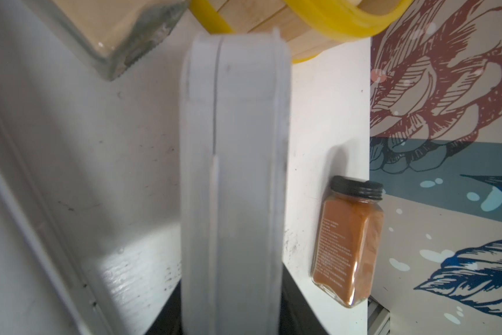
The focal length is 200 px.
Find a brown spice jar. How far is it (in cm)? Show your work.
Pixel: (348, 245)
Endpoints: (337, 300), (358, 180)
Size in pixels = √((358 − 337)² + (300 − 180)²) = 122 px
Actual size ≈ 10.8 cm
Distance from the camera = focal length × actual size ÷ size in pixels = 200 × 10.8 ÷ 122 = 17.7 cm
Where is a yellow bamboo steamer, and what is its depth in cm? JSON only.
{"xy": [336, 21], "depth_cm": 8.8}
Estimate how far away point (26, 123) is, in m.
0.083
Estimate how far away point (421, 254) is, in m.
0.299
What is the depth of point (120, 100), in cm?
10.0
